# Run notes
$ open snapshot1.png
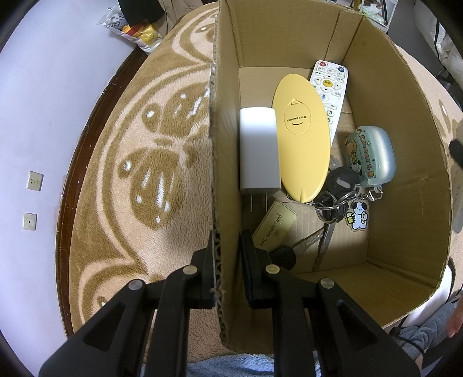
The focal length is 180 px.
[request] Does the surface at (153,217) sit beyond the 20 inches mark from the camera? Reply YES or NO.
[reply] NO
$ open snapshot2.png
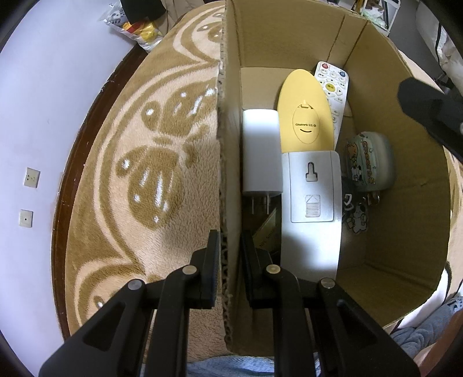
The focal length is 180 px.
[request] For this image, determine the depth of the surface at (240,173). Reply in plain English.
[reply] The camera sees the surface at (240,173) at a depth of 4.5 inches.
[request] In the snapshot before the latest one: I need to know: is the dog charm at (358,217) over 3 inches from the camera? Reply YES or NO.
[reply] YES
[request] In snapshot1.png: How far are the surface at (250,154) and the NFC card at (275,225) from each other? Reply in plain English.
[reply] The 3D distance between the surface at (250,154) and the NFC card at (275,225) comes to 2.6 inches.
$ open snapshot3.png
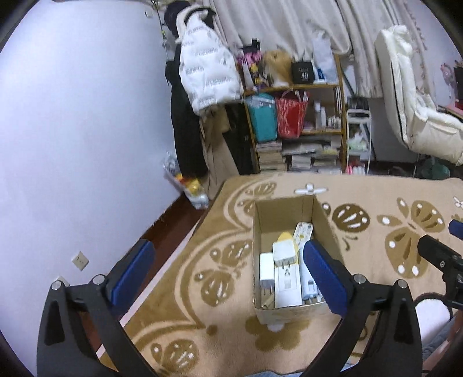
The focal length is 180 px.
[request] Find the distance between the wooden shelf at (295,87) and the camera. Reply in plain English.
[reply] The z-distance from the camera to the wooden shelf at (295,87) is 37.4 inches.
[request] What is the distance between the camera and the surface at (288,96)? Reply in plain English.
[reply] From the viewpoint of this photo, the surface at (288,96) is 38.5 inches away.
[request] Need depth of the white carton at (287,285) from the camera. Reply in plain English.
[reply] The z-distance from the camera to the white carton at (287,285) is 11.0 inches.
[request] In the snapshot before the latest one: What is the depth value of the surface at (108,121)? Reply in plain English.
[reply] The range from the camera to the surface at (108,121) is 8.6 inches.
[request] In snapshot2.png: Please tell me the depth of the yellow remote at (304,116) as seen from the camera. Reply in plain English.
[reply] The camera sees the yellow remote at (304,116) at a depth of 5.5 inches.
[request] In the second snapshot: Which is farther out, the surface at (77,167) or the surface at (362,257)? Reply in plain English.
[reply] Comparing the surface at (362,257) and the surface at (77,167), the more distant object is the surface at (77,167).
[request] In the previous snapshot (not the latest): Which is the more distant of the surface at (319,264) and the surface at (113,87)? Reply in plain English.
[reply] Of the surface at (319,264) and the surface at (113,87), the one farther from the camera is the surface at (113,87).
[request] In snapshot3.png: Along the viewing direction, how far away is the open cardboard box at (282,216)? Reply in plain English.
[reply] The open cardboard box at (282,216) sits 16.1 inches from the camera.
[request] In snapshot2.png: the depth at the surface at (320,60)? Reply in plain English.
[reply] The surface at (320,60) appears at a camera distance of 5.9 inches.
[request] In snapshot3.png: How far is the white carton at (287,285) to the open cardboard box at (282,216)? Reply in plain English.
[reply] Between the white carton at (287,285) and the open cardboard box at (282,216), the distance is 6.8 inches.
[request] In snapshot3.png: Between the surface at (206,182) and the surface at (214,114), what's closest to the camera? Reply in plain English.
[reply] Between the surface at (206,182) and the surface at (214,114), the one closer to the camera is the surface at (214,114).
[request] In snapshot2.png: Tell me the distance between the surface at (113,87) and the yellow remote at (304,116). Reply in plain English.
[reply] Straight-line distance, the surface at (113,87) to the yellow remote at (304,116): 43.2 inches.
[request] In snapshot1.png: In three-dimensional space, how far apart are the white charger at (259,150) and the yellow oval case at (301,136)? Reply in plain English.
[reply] Going straight from the white charger at (259,150) to the yellow oval case at (301,136) covers 1.9 inches.
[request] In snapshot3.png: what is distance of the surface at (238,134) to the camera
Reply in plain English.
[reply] Seen from the camera, the surface at (238,134) lies at a depth of 52.0 inches.
